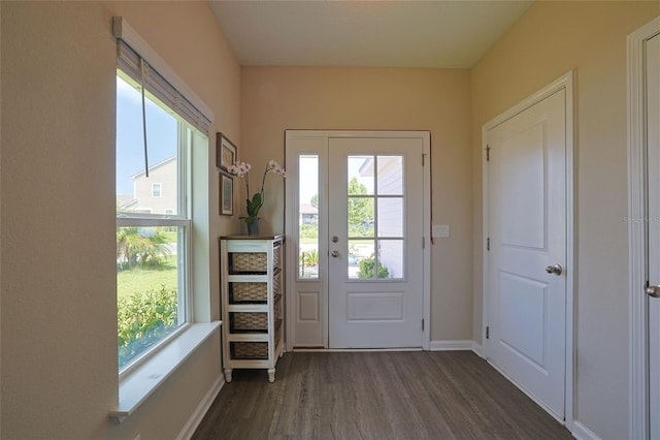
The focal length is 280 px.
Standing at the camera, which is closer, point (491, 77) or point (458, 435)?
point (458, 435)

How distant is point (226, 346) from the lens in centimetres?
206

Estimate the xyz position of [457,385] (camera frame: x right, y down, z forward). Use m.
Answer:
(0.94, 1.22, 2.06)

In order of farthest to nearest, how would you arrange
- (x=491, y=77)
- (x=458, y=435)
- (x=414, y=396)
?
(x=491, y=77) → (x=414, y=396) → (x=458, y=435)

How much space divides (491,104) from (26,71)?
109 inches

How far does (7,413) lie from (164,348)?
2.82 feet

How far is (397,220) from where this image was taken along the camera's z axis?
263 centimetres

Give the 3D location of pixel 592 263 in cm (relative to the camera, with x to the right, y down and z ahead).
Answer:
(141, 24, 150)

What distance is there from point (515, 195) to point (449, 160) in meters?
0.74

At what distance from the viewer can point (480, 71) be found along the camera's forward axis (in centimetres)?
253

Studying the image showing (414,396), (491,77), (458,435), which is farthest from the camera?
(491,77)

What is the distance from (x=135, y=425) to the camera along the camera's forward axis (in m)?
1.13

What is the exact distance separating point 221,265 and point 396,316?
1646 millimetres

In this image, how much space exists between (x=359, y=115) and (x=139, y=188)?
6.40ft

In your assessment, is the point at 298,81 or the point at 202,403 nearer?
the point at 202,403

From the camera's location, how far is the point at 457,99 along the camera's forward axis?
2662mm

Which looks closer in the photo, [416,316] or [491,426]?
[491,426]

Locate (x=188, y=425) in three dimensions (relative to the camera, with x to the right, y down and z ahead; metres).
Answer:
(-0.79, 1.14, 1.56)

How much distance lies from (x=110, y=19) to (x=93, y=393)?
1.29 m

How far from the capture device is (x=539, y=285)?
6.06 ft

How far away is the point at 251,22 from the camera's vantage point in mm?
2031

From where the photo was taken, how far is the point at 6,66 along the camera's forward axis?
671 millimetres

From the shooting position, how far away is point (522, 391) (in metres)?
1.97
